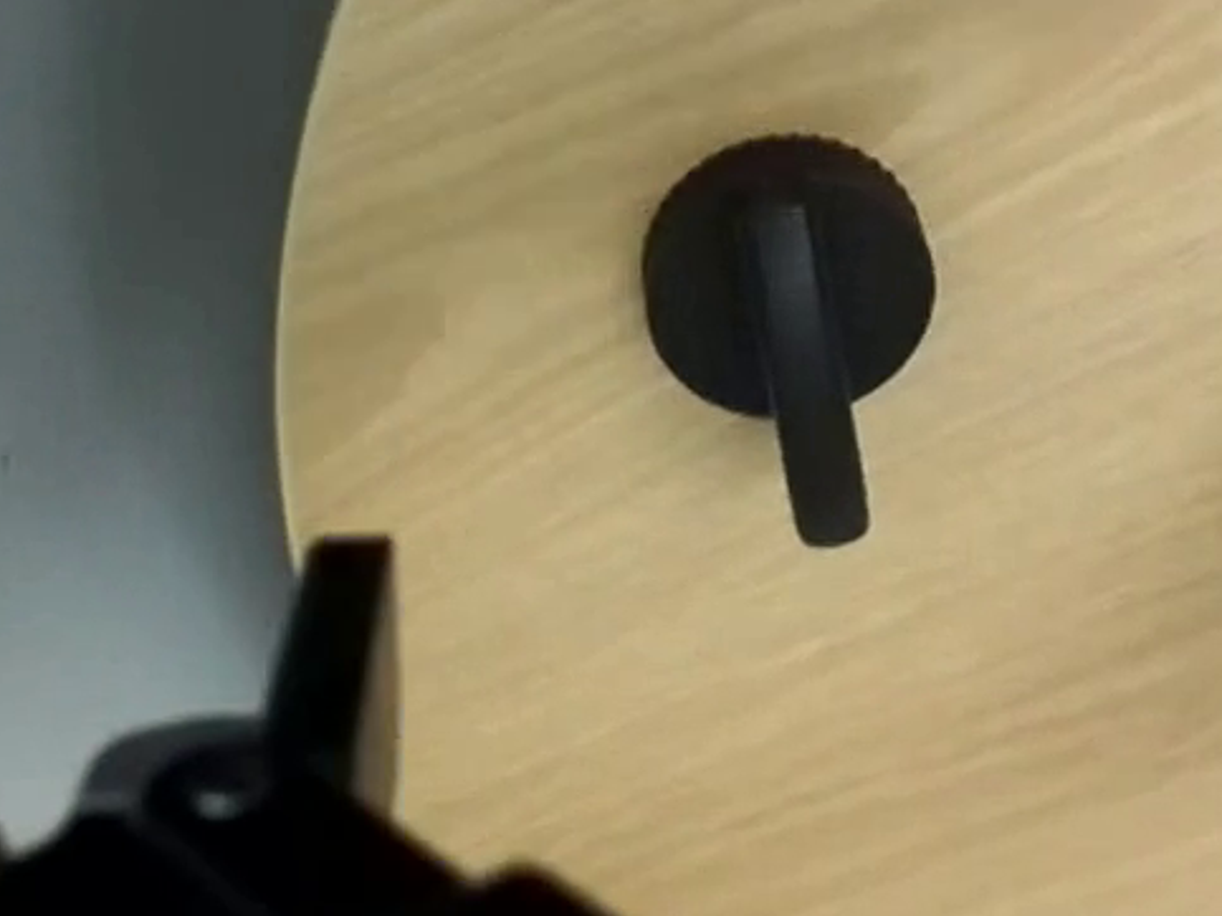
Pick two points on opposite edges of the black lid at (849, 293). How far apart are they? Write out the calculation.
True span ≈ 6.5 cm
Opposite edges: (711, 403), (925, 233)
Span in the image = √((925 - 711)² + (403 - 233)²) = 273 px
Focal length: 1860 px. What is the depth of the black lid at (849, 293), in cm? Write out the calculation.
Depth = focal length · true span / span in the image = 1860 · 6.5 / 273 = 44.3 cm
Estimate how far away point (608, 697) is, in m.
0.534
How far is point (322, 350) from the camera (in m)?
0.465
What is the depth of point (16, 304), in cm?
62.0
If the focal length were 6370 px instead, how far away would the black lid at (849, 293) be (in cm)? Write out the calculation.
Depth = focal length · true span / span in the image = 6370 · 6.5 / 273 = 151.7 cm
